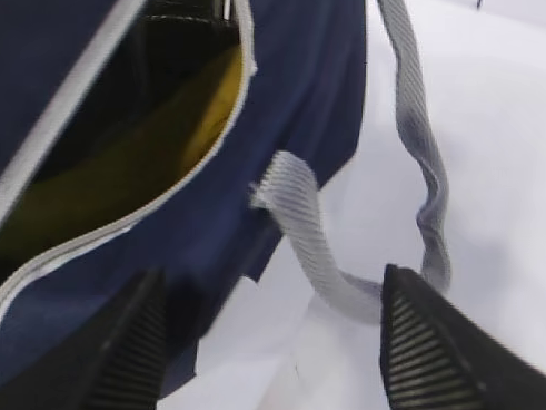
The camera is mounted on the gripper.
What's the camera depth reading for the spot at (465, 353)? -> The camera is 0.084 m from the spot at (465, 353).
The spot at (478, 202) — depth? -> Looks like 0.379 m.
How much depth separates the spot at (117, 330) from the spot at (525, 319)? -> That's about 0.240 m.
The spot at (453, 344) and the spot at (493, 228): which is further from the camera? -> The spot at (493, 228) sits farther back.
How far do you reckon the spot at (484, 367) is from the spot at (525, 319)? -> Looks like 0.282 m.
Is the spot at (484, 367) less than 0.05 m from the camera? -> No.
